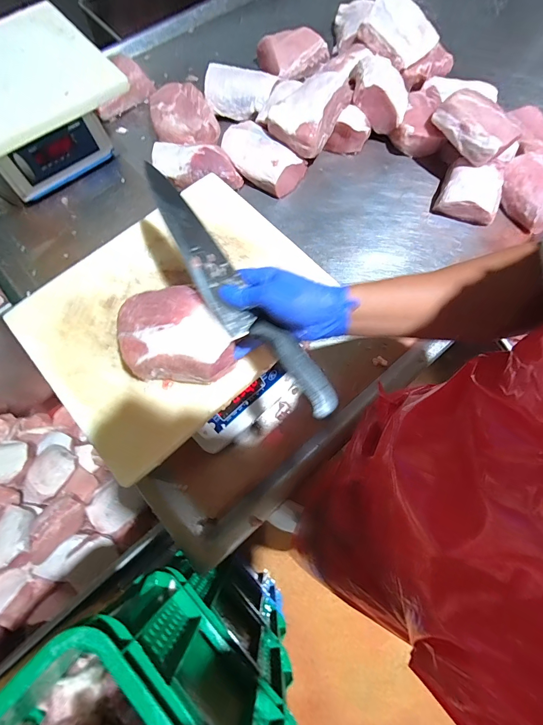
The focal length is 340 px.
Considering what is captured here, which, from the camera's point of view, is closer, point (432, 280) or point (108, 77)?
point (432, 280)

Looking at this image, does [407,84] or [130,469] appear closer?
[130,469]

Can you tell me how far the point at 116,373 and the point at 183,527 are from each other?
0.858ft

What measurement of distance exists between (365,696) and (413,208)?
150.1cm

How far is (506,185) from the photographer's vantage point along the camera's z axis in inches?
29.48

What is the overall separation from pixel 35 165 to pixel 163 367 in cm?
62.7

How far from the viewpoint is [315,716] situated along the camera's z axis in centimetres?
111.4

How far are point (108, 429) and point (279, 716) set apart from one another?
1.691ft

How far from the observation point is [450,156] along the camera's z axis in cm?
77.9

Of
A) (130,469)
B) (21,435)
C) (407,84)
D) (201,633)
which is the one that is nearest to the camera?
(130,469)

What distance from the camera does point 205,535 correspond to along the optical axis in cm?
52.5

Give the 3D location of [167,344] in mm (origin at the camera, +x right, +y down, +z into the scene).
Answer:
(-118, -21, 389)

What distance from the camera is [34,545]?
2.792ft

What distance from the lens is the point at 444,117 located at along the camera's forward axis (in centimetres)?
72.0

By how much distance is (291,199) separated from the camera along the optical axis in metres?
0.759

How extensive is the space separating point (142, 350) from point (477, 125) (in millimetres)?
776

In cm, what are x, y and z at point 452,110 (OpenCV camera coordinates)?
(37.3, -52.1, 70.7)

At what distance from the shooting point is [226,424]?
0.530 m

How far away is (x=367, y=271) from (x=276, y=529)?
3.416ft

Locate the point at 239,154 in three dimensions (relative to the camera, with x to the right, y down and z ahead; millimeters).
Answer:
(-70, -456, 751)

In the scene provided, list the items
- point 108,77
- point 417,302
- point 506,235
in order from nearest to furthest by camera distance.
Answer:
point 417,302 < point 108,77 < point 506,235

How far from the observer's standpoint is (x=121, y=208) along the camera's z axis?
76.3 centimetres

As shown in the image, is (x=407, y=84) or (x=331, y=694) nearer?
(x=407, y=84)
